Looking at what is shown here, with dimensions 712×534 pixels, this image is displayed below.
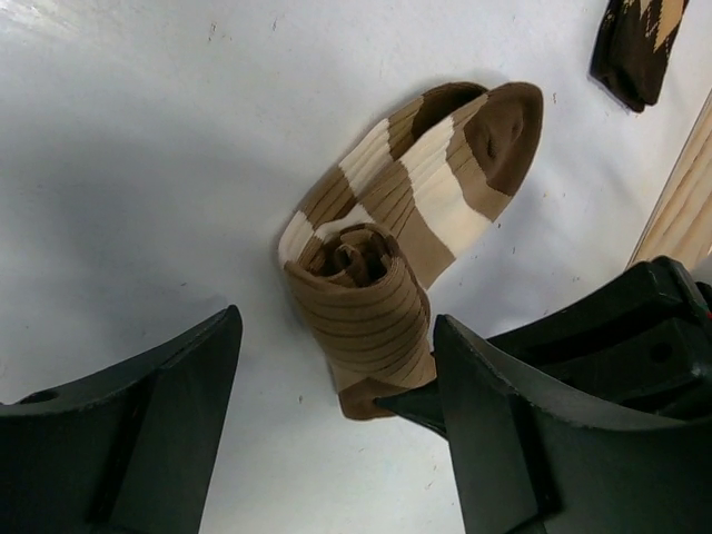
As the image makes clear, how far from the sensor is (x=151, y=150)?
0.13 metres

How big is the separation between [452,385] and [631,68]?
22.9cm

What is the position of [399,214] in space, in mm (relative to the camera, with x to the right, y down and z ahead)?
(19, -23, 178)

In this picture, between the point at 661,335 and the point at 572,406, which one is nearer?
the point at 572,406

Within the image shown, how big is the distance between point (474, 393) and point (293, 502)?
0.518 feet

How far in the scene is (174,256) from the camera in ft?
0.47

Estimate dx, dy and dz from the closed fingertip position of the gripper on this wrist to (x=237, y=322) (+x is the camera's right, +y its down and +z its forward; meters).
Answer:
(-0.033, 0.000, -0.004)

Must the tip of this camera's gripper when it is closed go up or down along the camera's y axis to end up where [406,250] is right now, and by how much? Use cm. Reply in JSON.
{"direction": "up", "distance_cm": 2.6}

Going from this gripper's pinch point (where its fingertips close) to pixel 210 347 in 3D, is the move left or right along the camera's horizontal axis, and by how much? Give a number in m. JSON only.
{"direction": "left", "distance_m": 0.033}

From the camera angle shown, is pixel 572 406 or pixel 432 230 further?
pixel 432 230

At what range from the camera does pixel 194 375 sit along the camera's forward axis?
0.11m

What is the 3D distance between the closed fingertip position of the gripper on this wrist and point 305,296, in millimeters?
15

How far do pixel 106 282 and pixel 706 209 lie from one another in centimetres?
41.9

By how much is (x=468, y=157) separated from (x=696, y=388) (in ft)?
0.39

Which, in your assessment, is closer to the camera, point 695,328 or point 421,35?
point 695,328

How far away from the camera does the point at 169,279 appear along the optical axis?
0.477 ft

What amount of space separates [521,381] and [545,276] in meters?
0.23

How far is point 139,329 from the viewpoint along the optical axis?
14.5 cm

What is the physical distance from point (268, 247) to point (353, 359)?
5.3cm

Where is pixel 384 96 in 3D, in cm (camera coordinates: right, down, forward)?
(1.2, -6.9, 17.2)

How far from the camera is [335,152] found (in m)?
0.17

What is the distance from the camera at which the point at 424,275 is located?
20.4 centimetres

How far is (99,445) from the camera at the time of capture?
6.8 cm

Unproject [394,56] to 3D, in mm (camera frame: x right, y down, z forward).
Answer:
(16, -83, 169)

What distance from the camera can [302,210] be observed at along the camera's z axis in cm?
16.3

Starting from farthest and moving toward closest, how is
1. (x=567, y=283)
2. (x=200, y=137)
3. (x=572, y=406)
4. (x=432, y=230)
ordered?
(x=567, y=283) > (x=432, y=230) > (x=200, y=137) > (x=572, y=406)

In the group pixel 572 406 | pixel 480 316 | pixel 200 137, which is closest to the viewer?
pixel 572 406
